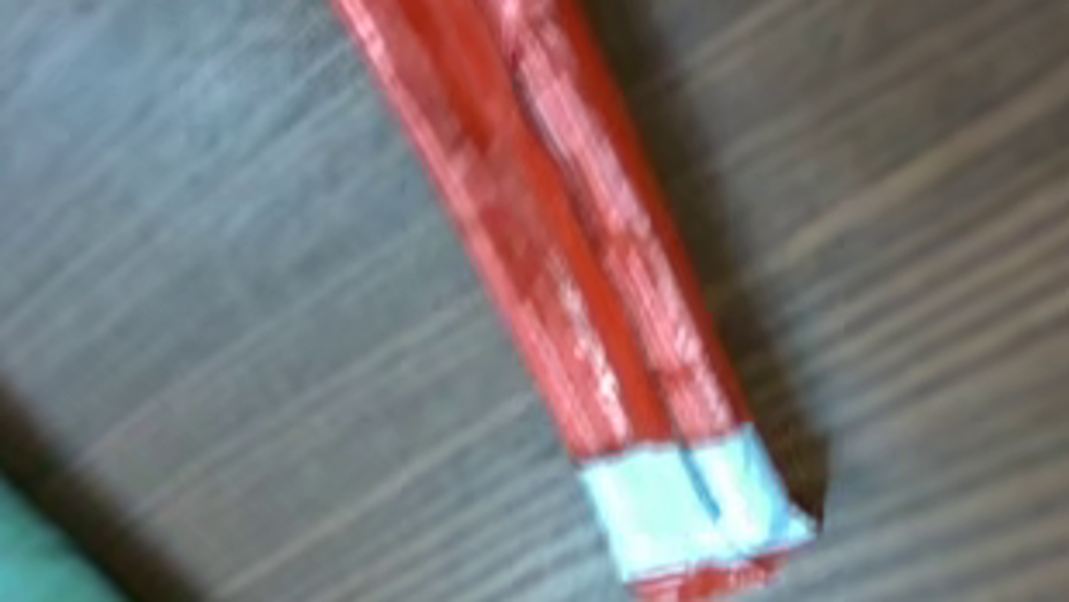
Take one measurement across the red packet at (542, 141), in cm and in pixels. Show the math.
Actual size ≈ 2.6 cm
Edges: (440, 195), (621, 100)
Size in pixels = √((621 − 440)² + (195 − 100)²) = 204 px
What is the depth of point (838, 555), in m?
0.176
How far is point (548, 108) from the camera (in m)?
0.132
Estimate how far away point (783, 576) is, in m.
0.180
